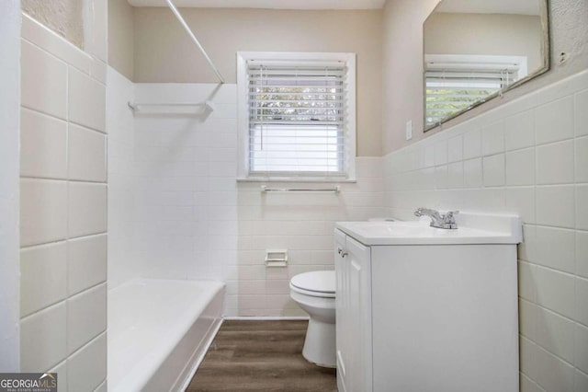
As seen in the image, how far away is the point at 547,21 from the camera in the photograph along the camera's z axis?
0.76 m

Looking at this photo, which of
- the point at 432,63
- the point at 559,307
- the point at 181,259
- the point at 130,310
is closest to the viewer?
the point at 559,307

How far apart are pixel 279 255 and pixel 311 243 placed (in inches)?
10.7

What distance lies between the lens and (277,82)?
215 cm

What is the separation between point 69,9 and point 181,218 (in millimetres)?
1758

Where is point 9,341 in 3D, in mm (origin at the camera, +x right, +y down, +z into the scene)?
(-406, 208, 376)

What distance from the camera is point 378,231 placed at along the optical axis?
1077 mm

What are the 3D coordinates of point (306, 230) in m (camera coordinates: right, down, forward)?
(0.10, 0.28, 2.11)

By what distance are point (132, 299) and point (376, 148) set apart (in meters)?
2.15

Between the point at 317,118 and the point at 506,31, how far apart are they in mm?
1375

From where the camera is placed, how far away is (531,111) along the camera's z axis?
2.60ft

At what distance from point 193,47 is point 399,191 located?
6.42 ft

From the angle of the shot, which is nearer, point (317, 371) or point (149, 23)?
point (317, 371)

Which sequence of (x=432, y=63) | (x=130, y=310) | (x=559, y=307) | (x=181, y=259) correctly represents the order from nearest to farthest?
(x=559, y=307) < (x=432, y=63) < (x=130, y=310) < (x=181, y=259)

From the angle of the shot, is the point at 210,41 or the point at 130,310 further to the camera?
the point at 210,41

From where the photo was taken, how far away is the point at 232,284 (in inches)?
82.4

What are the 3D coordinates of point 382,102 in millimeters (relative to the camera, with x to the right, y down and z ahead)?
(711, -748, 2113)

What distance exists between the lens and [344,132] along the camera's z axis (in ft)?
7.18

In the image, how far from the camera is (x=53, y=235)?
1.50 ft

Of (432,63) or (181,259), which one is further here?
(181,259)

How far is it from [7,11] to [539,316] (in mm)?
1337

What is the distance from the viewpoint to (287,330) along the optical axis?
6.22ft

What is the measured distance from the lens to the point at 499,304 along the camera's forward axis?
32.1 inches
